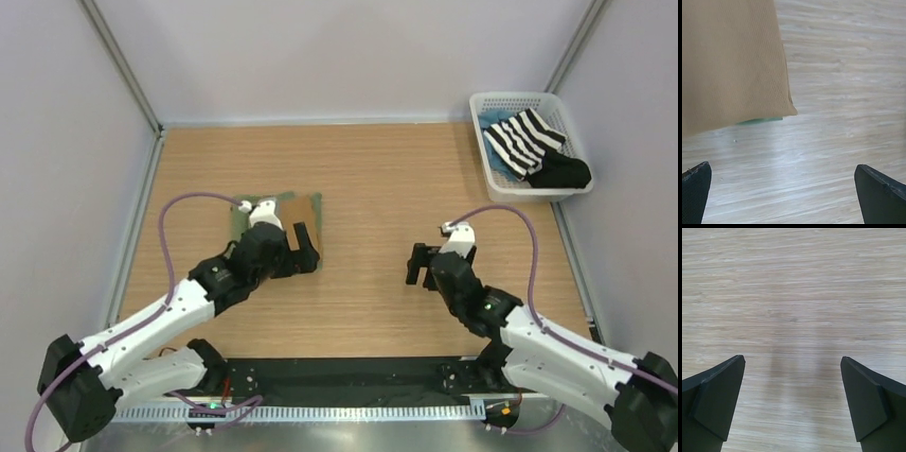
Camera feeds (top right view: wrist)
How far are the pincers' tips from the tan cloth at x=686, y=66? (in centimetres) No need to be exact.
12 centimetres
